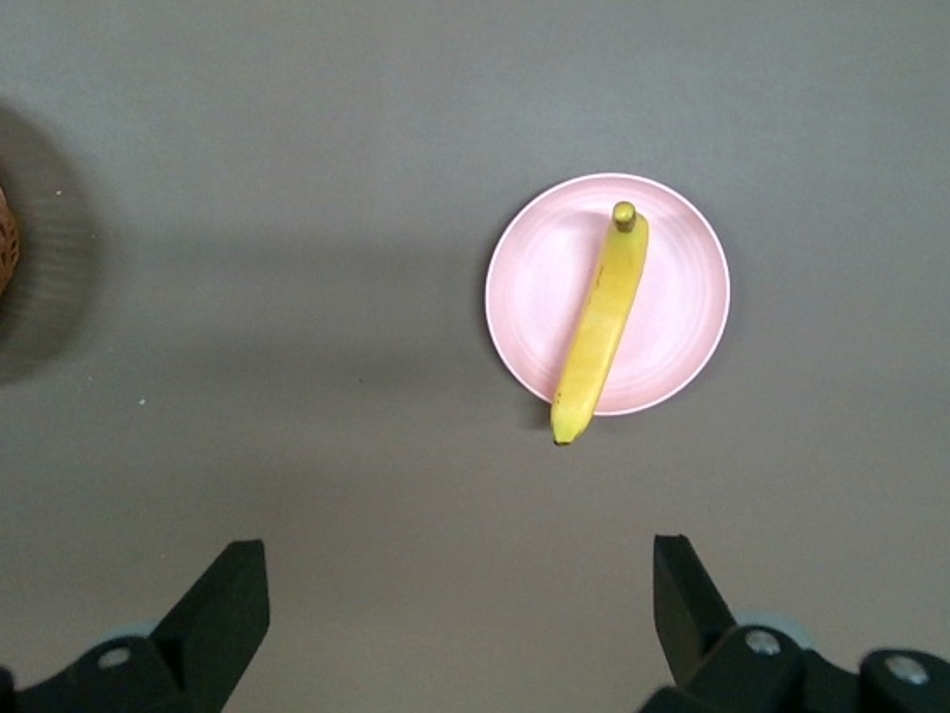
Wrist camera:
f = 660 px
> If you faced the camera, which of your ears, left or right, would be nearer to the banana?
left
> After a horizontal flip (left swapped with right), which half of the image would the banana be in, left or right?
left
